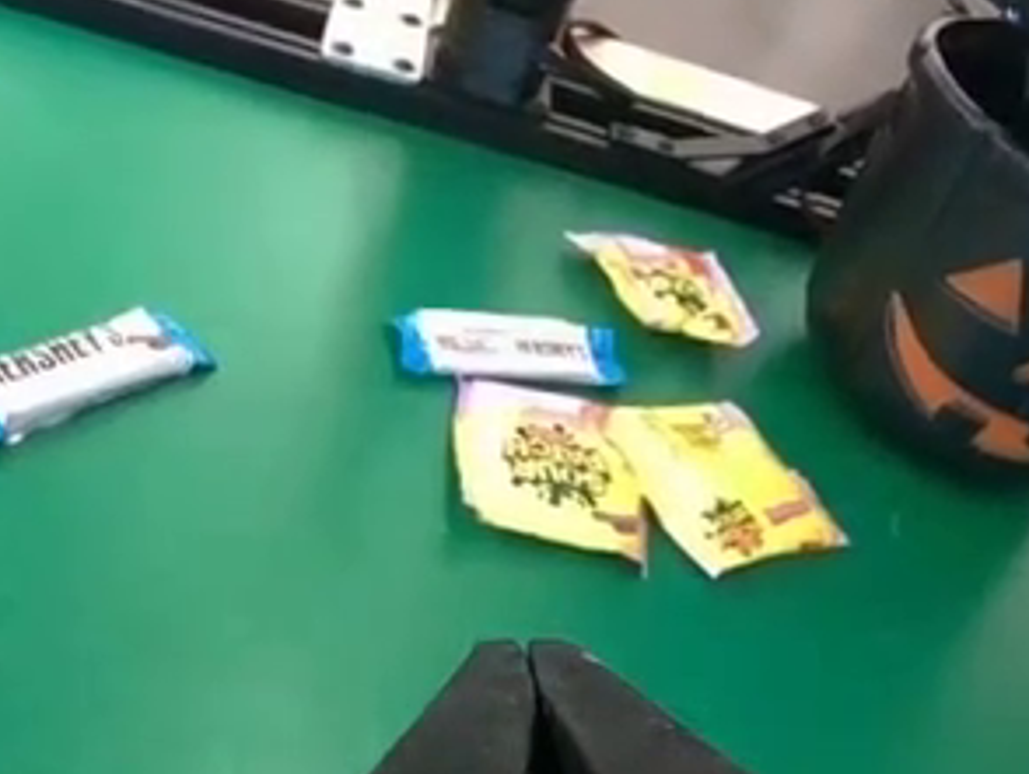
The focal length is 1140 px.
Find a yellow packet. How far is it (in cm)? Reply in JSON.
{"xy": [551, 488], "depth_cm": 39.3}
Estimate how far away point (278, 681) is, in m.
0.32
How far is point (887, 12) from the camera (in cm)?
343.3
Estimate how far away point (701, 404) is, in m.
0.46
